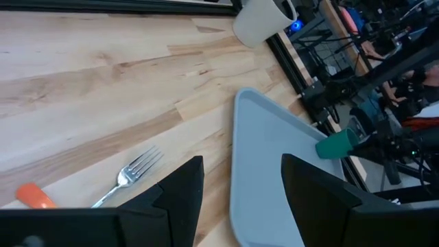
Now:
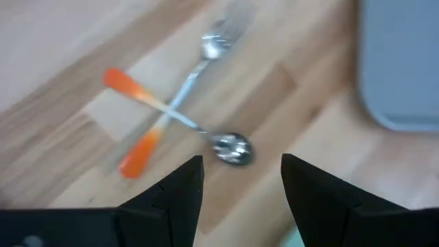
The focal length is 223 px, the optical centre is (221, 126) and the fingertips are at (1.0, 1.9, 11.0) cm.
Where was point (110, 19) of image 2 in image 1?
[44, 146]
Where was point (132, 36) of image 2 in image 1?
[58, 160]
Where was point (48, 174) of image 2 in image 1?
out of view
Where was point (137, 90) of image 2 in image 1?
[45, 205]
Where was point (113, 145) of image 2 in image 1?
out of view
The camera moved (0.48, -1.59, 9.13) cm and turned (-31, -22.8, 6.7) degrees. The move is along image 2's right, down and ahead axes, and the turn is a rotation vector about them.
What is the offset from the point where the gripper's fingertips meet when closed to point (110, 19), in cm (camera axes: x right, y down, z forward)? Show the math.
Match in image 1: (44, 146)
Lens distortion: small
Corrected for the turn = (44, 146) rotated by (31, 22.8, -6.7) degrees = (148, 40)
Disparity in x = 148 − 110 = 38 px
Pixels from centre = 148 − 221 = -73 px
Depth = (focal length × move right − pixels from centre × move ahead) ÷ disparity = (223 × 0.48 − (-73) × 9.13) ÷ 38 = (107.04 − (-666.49)) ÷ 38 = 773.53 ÷ 38 = 20.4 cm
Right of the camera = (x − centre x) × depth ÷ focal length = (110 − 221) × 20.4 ÷ 223 = -10.2 cm
Down from the camera = (y − centre y) × depth ÷ focal length = (19 − 126) × 20.4 ÷ 223 = -9.8 cm
Offset = (right, down, depth) − fingertips = (-10.2, -9.8, 20.4) − (1.0, 1.9, 11.0) = (-11.2, -11.7, 9.4) cm
Between the fingers? no
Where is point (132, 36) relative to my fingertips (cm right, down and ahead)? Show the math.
Match in image 1: (58, 160)
Lens distortion: small
Corrected for the turn = (58, 160) rotated by (31, 22.8, -6.7) degrees = (163, 50)
Disparity in x = 163 − 132 = 31 px
Pixels from centre = 163 − 221 = -58 px
Depth = (focal length × move right − pixels from centre × move ahead) ÷ disparity = (223 × 0.48 − (-58) × 9.13) ÷ 31 = (107.04 − (-529.54)) ÷ 31 = 636.58 ÷ 31 = 20.5 cm
Right of the camera ≈ -8.3 cm
Down from the camera ≈ -8.4 cm
Offset = (right, down, depth) − fingertips = (-8.3, -8.4, 20.5) − (1.0, 1.9, 11.0) = (-9.3, -10.3, 9.5) cm
Between the fingers? no
